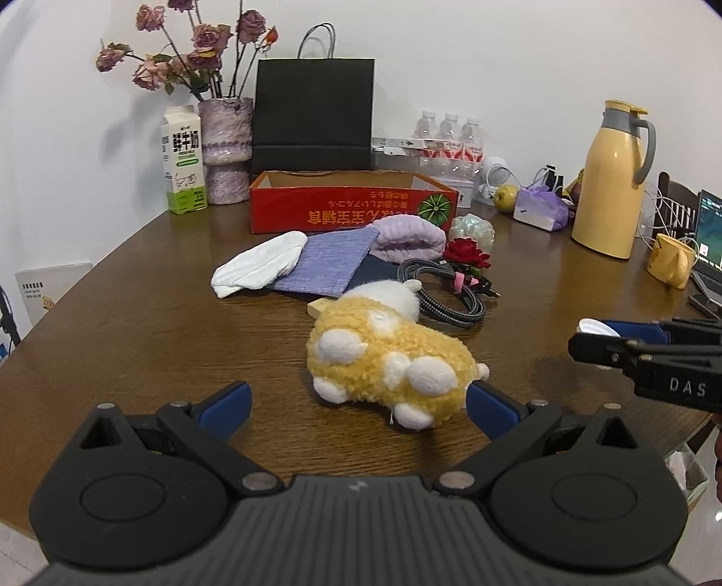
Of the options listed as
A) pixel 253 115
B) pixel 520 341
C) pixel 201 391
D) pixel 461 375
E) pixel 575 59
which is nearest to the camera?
pixel 461 375

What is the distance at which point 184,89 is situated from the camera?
0.629 metres

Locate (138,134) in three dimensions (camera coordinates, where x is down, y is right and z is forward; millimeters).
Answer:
(-431, -574, 656)

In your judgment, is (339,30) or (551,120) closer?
(339,30)

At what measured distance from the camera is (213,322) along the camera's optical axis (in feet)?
0.916

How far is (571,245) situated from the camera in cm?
55.2

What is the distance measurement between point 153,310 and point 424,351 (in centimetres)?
26.7

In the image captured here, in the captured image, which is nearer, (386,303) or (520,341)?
(386,303)

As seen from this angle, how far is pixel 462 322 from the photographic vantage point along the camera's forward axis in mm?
274

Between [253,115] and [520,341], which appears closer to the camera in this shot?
[520,341]

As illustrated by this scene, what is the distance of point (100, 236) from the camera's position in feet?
2.478

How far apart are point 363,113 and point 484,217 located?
13.48 inches

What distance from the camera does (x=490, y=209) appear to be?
2.471 feet

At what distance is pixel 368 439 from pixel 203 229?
1.583ft

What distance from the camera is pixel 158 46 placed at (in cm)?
55.2

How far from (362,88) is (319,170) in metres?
0.205

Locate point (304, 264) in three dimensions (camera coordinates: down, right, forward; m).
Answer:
(-0.036, -0.055, 0.336)

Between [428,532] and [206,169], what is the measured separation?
2.571 ft

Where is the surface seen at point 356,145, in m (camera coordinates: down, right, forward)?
(-0.332, -0.006, 0.668)

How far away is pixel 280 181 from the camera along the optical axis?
0.667 m

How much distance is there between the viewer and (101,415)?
73 mm

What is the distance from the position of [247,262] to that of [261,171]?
1.354ft

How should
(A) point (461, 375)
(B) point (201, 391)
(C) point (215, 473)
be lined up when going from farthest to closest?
1. (B) point (201, 391)
2. (A) point (461, 375)
3. (C) point (215, 473)
